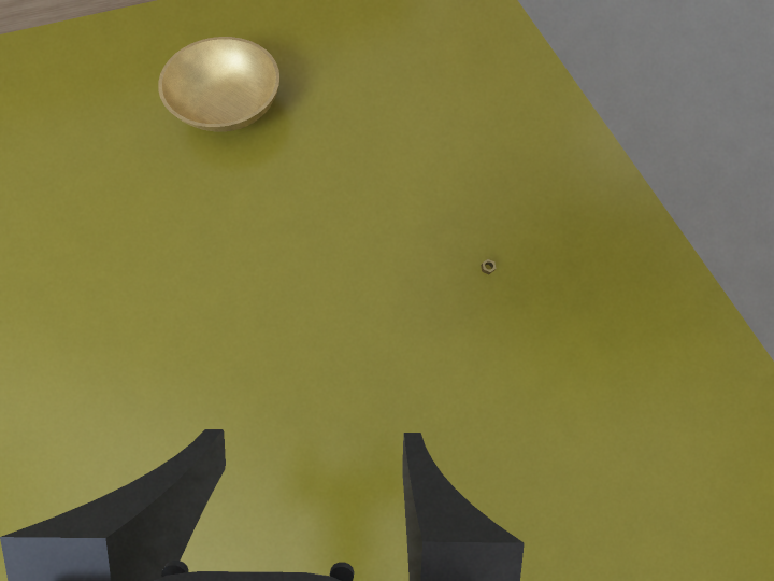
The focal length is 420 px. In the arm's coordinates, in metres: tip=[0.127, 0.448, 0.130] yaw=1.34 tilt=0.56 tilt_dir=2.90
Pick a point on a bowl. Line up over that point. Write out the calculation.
Bowl: at (219, 83)
Spot straight below the gripper: (336, 448)
Offset right in the picture ≈ -0.121 m
Offset up in the picture ≈ 0.299 m
Picture right, in the arm's axes = (cos(yaw), sin(yaw)) = (cos(1.34), sin(1.34)) = (0.229, 0.973)
Picture up, in the arm's axes = (-sin(yaw), cos(yaw)) = (-0.973, 0.229)
Move = offset right × picture right + offset up × picture up = -0.121 × (0.229, 0.973) + 0.299 × (-0.973, 0.229) = (-0.319, -0.049) m
New position = tip + move = (0.127, 0.448) + (-0.319, -0.049) = (-0.192, 0.399) m
Distance to move = √((-0.319)² + (-0.049)²) = 0.323 m
Lined up to begin with (within 0.02 m)? 0.323 ≥ 0.02, so no
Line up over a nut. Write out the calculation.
Nut: at (490, 264)
Spot straight below the gripper: (336, 448)
Offset right in the picture ≈ 0.110 m
Offset up in the picture ≈ 0.134 m
Picture right, in the arm's axes = (cos(yaw), sin(yaw)) = (cos(1.34), sin(1.34)) = (0.229, 0.973)
Picture up, in the arm's axes = (-sin(yaw), cos(yaw)) = (-0.973, 0.229)
Move = offset right × picture right + offset up × picture up = 0.110 × (0.229, 0.973) + 0.134 × (-0.973, 0.229) = (-0.105, 0.138) m
New position = tip + move = (0.127, 0.448) + (-0.105, 0.138) = (0.022, 0.586) m
Distance to move = √((-0.105)² + 0.138²) = 0.173 m
Lined up to begin with (within 0.02 m)? 0.173 ≥ 0.02, so no
